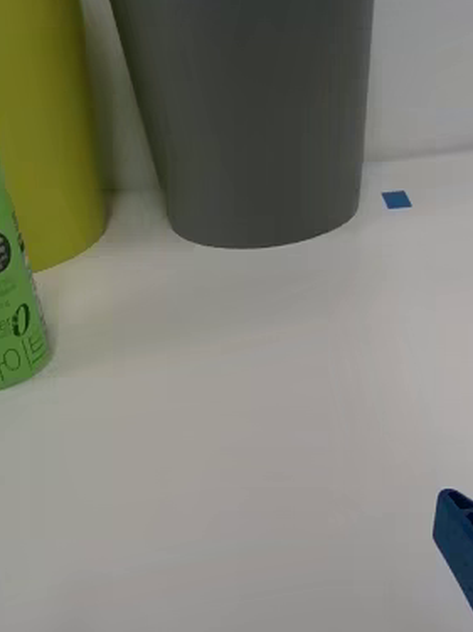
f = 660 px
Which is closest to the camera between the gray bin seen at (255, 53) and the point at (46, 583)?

It looks like the point at (46, 583) is nearer.

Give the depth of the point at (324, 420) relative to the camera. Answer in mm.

It's 315 mm away.

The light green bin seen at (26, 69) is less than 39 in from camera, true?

Yes.

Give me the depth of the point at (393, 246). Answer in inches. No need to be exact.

It's 19 in away.

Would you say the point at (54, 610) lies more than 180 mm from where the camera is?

Yes.

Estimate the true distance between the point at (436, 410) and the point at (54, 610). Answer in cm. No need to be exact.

Close to 19 cm.

